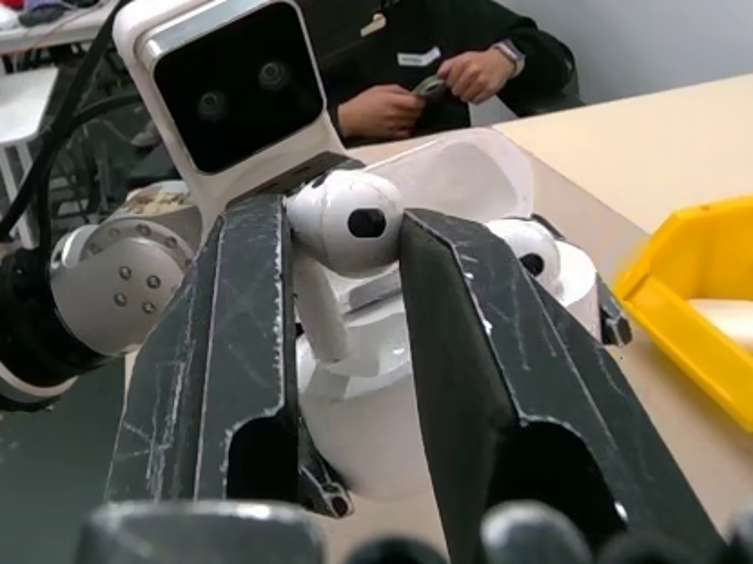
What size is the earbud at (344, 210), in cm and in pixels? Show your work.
Actual size ≈ 1.5 cm
Edge pixels: (327, 174), (375, 271)
Size in the image = √((375 - 327)² + (271 - 174)²) = 108 px
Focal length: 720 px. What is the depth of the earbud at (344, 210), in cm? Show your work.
Distance = focal length × actual size / size in the image = 720 × 1.5 / 108 = 10.0 cm
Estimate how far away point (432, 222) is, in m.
0.090
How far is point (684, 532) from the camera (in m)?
0.054
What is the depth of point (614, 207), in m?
0.573
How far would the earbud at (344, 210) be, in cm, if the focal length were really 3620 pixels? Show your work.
Distance = focal length × actual size / size in the image = 3620 × 1.5 / 108 = 50.3 cm
